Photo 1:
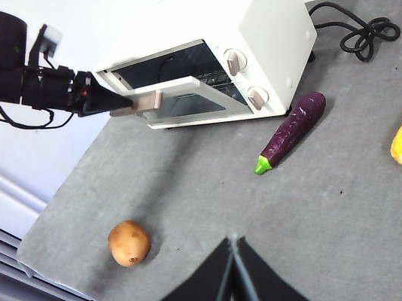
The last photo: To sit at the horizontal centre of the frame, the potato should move right.
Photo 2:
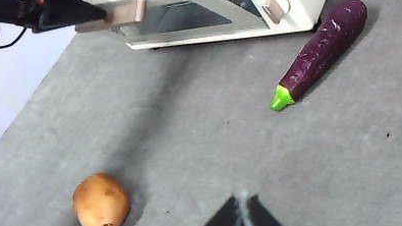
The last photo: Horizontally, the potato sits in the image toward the left.
